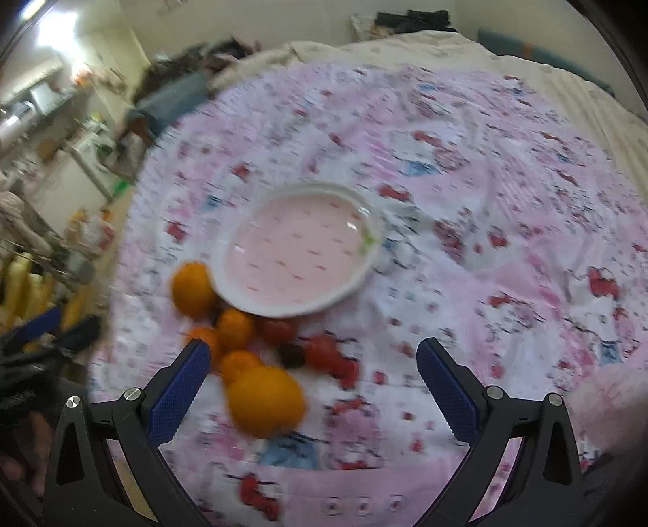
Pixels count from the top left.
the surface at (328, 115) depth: 45 cm
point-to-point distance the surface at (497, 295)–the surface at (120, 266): 59 cm
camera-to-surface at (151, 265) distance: 31 cm
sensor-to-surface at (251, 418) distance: 15 cm
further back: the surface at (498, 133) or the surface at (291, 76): The surface at (291, 76)
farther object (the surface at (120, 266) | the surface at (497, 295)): The surface at (120, 266)
